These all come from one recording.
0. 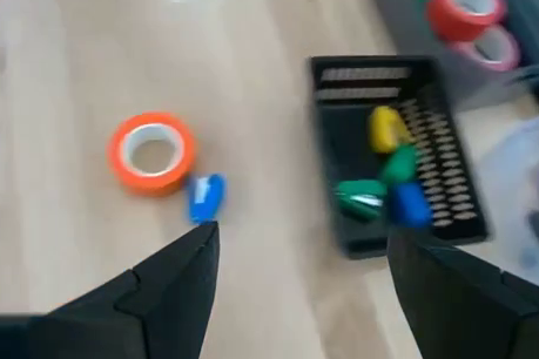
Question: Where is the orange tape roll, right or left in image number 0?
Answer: left

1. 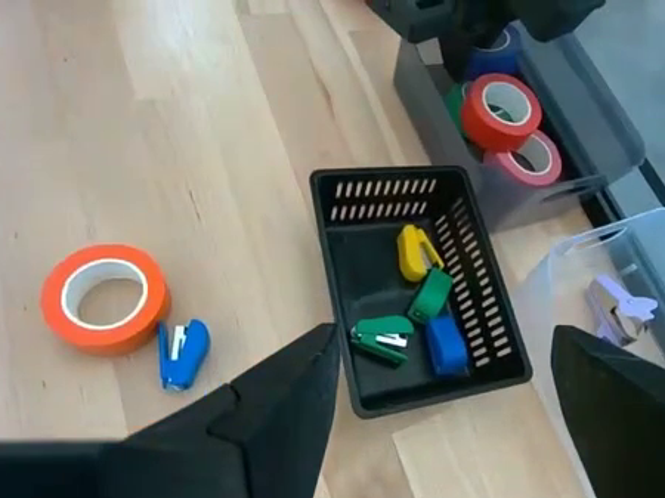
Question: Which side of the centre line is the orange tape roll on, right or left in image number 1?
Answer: left

